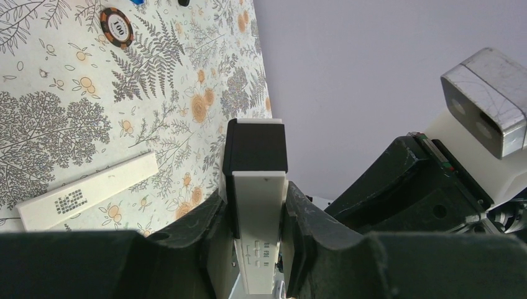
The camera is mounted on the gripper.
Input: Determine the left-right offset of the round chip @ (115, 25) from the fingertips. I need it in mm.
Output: left 158
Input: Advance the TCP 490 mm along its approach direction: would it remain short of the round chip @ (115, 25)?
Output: No.
